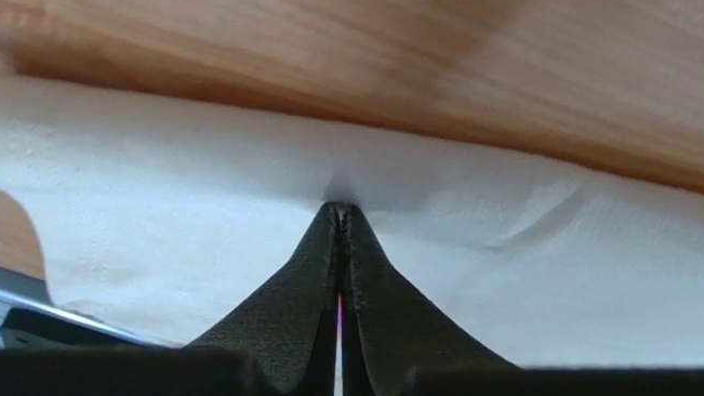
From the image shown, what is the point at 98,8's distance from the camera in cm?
12.1

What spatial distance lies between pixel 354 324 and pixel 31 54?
0.301 ft

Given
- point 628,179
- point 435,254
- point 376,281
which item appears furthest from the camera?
point 435,254

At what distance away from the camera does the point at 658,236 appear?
13.9 cm

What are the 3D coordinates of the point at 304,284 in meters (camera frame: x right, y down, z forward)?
(-0.007, 0.012, 0.103)

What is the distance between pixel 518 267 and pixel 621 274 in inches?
0.86

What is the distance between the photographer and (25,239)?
0.23 meters

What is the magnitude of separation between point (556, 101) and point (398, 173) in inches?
1.35

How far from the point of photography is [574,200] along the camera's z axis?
0.445ft

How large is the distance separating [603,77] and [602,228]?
0.133 ft

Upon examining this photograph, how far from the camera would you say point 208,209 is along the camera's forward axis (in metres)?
0.16

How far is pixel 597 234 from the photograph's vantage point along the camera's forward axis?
142 mm

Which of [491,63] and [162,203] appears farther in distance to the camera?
[162,203]

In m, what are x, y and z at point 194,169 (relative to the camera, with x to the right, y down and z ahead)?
(-0.033, -0.006, 0.144)

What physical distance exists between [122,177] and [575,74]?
0.09m

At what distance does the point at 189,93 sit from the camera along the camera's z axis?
0.455 feet

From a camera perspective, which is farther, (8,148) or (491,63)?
(8,148)

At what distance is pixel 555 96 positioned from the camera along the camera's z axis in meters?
0.12

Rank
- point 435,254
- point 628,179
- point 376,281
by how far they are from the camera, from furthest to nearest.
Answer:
point 435,254, point 628,179, point 376,281

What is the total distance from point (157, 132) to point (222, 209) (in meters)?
0.03

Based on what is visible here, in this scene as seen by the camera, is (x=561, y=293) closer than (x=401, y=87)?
No

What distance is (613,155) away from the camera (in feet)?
0.42

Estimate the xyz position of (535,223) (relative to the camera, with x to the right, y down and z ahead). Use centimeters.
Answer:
(3.7, 0.5, 14.3)
